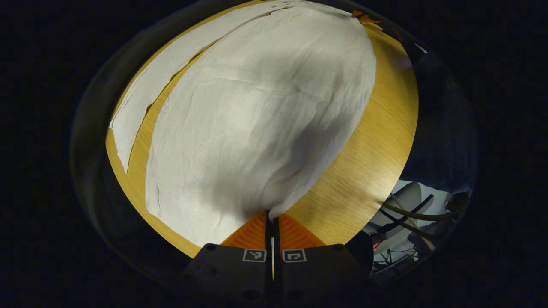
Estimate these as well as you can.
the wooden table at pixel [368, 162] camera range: 4.7 in
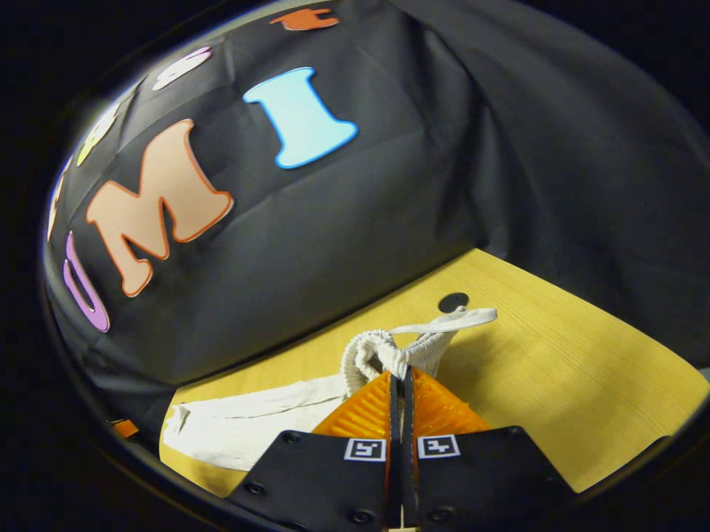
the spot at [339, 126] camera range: 13.0 in
